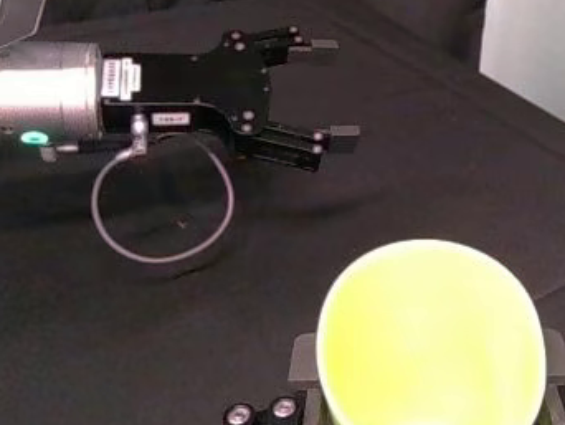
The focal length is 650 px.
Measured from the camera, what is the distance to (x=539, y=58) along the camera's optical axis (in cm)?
91.7

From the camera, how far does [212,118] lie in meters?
0.39

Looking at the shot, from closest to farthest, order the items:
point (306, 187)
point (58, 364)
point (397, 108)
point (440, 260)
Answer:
point (440, 260), point (58, 364), point (306, 187), point (397, 108)

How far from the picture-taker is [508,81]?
99.9 cm

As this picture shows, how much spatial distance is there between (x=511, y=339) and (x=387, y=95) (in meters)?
0.48

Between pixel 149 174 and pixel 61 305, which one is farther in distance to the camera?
pixel 149 174

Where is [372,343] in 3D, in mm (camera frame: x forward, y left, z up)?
(185, -26, -37)

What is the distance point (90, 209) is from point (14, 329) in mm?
114

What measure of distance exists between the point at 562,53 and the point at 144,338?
0.74 m

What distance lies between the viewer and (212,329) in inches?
15.41

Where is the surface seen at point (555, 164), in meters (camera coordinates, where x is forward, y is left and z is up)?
(0.515, -0.227, 0.039)

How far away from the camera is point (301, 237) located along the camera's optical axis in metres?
0.45

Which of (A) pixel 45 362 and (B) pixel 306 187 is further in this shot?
(B) pixel 306 187

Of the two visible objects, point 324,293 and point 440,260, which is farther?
point 324,293

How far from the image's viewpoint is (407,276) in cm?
17.7

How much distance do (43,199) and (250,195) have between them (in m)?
0.15

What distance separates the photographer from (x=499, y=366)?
0.18 meters

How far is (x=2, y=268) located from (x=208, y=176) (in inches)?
5.98

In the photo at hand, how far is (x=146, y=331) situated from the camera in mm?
393

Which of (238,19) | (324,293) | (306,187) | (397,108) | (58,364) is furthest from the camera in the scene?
(238,19)

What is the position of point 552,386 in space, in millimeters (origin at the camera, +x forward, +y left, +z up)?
(159, -68, -44)

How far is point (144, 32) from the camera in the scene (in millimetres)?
751

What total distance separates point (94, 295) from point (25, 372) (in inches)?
2.38
